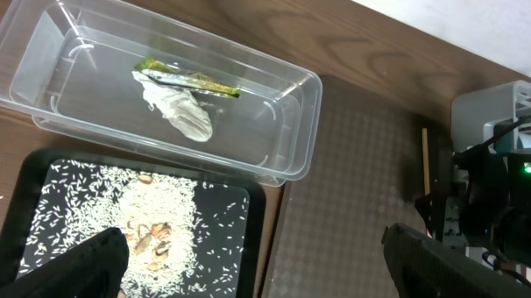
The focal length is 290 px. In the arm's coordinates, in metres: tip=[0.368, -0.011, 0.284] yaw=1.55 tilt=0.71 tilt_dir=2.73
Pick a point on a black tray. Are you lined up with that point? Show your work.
Black tray: pixel (10, 249)
Going straight down, the gripper lands at: (180, 207)
Gap right in the picture ≈ -0.175 m
Gap up in the picture ≈ -0.045 m
Picture right, in the arm's axes = (cos(yaw), sin(yaw)) = (cos(1.55), sin(1.55)) = (0.021, 1.000)
Picture up, in the arm's axes = (-sin(yaw), cos(yaw)) = (-1.000, 0.021)
Move = gap right * picture right + gap up * picture up = -0.175 * (0.021, 1.000) + (-0.045) * (-1.000, 0.021) = (0.041, -0.176) m
Target = tip + move = (0.368, -0.011) + (0.041, -0.176) = (0.409, -0.187) m
Distance to move = sqrt(0.041^2 + (-0.176)^2) = 0.181 m
Lined up (within 0.02 m)? 0.181 >= 0.02, so no
